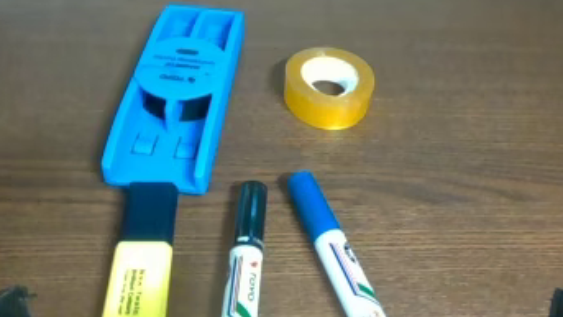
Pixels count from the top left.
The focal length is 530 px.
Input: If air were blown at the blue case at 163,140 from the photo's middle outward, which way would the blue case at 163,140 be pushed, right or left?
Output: left
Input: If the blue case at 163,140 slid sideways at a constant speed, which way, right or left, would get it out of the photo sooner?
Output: left
